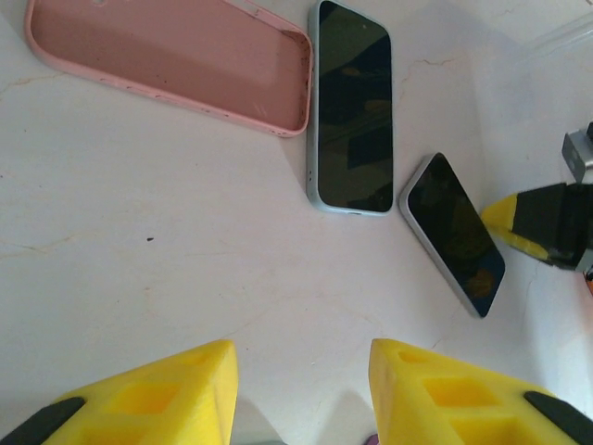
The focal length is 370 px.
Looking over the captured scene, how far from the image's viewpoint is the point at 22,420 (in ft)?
0.489

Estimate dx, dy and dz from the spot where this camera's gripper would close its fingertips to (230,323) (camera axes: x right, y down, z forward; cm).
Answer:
(-3.9, 2.1, 10.9)

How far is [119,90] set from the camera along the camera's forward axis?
0.599 feet

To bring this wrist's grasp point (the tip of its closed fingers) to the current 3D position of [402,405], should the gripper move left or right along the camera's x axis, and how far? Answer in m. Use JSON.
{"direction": "right", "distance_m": 0.018}

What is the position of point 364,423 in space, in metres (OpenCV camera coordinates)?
(0.046, 0.137, 0.247)

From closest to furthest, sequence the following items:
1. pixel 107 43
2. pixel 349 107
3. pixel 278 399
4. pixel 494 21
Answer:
pixel 107 43
pixel 278 399
pixel 349 107
pixel 494 21

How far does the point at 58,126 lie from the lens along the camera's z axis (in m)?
0.167

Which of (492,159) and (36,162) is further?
(492,159)

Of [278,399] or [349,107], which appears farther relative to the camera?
[349,107]

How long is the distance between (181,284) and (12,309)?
7.0 cm

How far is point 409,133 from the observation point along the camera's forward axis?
0.303 metres

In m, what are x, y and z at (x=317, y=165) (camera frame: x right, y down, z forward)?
(0.013, -0.036, 0.232)

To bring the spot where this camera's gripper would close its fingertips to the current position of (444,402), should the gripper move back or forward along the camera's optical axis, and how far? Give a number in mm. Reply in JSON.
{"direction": "back", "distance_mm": 23}

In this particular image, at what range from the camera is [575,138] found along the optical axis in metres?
0.320

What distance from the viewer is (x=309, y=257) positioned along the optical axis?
23.6 cm

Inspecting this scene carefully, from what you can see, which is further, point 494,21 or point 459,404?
point 494,21

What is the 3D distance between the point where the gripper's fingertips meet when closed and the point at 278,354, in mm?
131

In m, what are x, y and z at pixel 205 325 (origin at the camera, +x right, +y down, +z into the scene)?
(-0.049, 0.056, 0.195)

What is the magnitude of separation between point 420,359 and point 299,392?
16.5cm

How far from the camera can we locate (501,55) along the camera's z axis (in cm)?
40.7

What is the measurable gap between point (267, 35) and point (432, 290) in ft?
0.754

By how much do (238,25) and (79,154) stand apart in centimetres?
12.3

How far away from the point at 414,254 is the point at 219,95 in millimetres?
190

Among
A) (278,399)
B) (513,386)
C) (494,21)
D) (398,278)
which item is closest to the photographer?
(513,386)

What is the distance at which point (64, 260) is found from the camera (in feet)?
0.533

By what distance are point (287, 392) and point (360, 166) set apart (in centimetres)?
15.4

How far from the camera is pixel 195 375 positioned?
0.235ft
